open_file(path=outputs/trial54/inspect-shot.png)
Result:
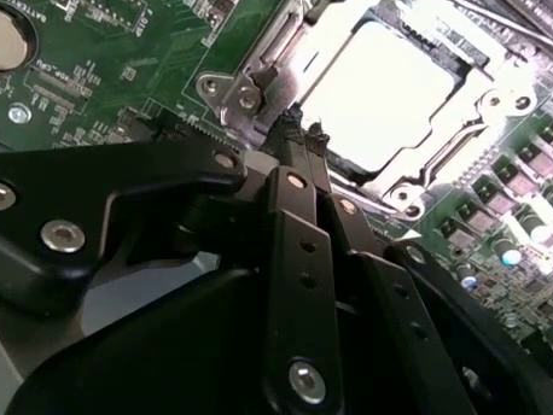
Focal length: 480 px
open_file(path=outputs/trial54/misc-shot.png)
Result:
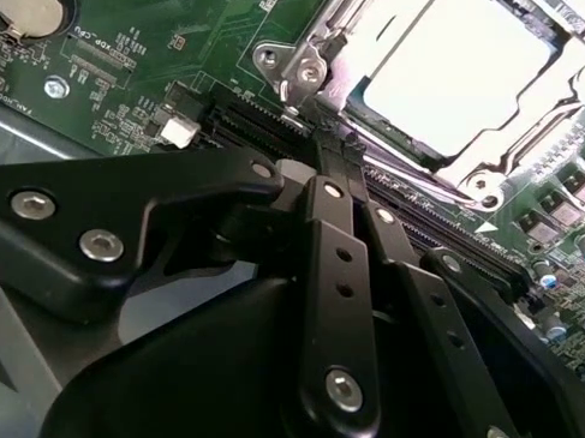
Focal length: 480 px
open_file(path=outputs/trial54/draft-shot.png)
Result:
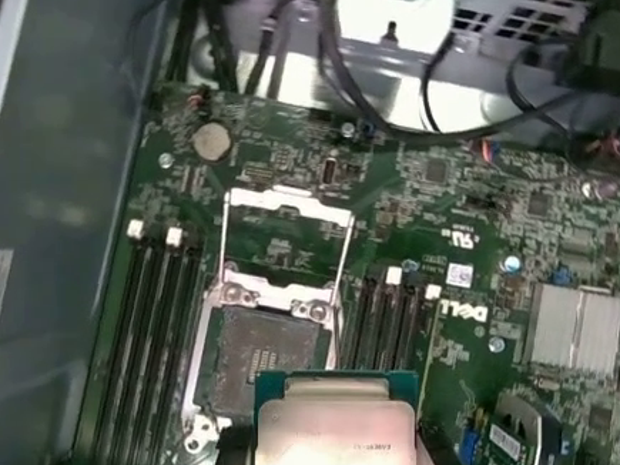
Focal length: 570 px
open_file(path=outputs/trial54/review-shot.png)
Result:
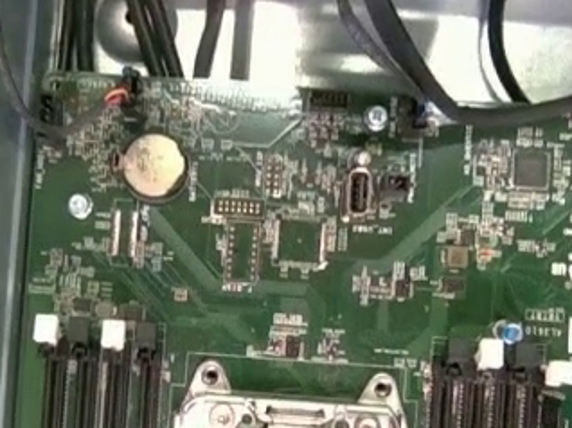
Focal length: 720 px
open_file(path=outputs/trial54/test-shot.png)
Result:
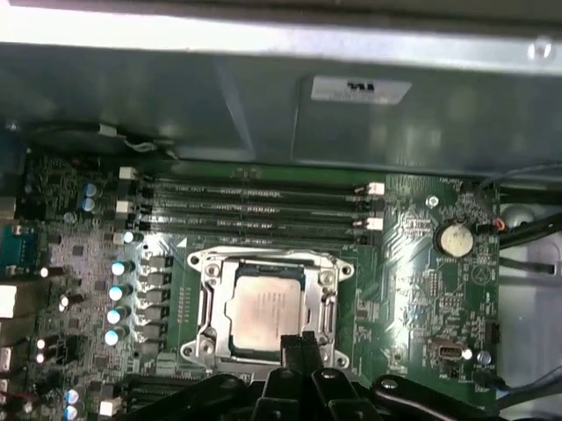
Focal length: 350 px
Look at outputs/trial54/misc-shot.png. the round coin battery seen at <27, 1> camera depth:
0.13 m
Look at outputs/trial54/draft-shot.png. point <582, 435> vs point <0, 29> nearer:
Point <0, 29>
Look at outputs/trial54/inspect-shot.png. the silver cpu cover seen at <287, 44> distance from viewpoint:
0.15 m
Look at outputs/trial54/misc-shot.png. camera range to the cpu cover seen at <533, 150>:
0.15 m
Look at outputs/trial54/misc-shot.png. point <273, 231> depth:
0.11 m
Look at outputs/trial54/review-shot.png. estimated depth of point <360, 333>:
0.23 m
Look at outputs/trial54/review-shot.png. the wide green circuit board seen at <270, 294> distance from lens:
0.23 m
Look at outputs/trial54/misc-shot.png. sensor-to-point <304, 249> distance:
0.09 m
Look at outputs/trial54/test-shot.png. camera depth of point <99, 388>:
0.21 m
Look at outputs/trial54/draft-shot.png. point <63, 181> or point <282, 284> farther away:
Point <282, 284>
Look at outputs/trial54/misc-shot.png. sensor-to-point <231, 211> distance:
0.10 m
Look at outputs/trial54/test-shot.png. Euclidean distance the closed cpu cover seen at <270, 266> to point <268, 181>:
0.05 m
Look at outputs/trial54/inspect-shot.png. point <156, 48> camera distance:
0.15 m
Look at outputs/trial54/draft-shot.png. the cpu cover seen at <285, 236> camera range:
0.31 m
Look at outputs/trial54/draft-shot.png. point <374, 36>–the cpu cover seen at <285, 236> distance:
0.12 m
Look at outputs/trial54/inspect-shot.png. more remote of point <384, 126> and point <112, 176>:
Point <384, 126>
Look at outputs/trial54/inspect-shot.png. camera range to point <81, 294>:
0.07 m
